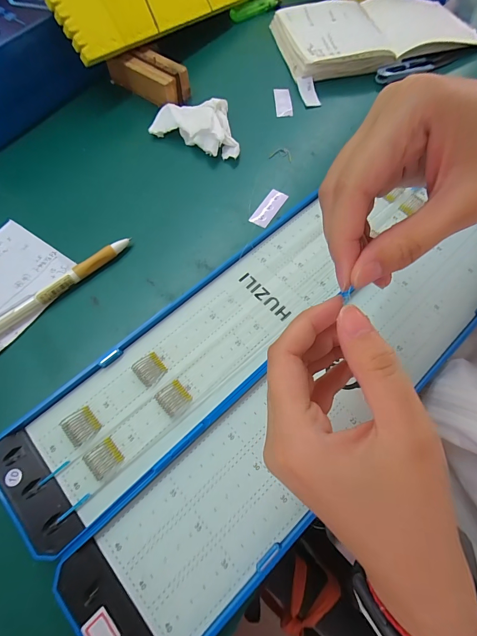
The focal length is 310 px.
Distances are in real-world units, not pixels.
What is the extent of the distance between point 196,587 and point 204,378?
4.88 inches

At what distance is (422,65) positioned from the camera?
0.383 m

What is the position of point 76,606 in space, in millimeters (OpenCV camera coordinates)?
(-91, 163, 173)

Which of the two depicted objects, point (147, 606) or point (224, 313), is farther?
point (224, 313)

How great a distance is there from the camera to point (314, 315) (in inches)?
5.71

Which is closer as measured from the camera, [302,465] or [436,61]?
[302,465]

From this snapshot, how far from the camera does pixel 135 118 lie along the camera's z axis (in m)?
0.344

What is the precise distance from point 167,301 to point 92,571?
184 millimetres

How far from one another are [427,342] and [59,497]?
28.4 centimetres

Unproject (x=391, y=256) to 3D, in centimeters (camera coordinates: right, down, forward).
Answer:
(6.7, -2.7, 13.7)

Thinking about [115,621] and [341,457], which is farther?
[115,621]

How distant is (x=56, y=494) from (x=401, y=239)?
0.811 feet

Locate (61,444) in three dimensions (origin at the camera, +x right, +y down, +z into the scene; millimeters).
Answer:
(-122, 88, 212)

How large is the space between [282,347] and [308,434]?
38mm

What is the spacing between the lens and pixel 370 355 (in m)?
0.125

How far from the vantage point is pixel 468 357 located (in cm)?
27.7

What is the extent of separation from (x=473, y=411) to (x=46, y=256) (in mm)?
348

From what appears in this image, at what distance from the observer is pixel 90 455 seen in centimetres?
20.9

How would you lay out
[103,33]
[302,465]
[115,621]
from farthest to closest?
[103,33]
[115,621]
[302,465]

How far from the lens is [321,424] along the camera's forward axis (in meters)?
0.126

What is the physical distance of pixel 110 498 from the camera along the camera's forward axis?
0.649ft

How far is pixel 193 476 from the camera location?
0.674ft

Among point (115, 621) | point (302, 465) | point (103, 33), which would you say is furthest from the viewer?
point (103, 33)
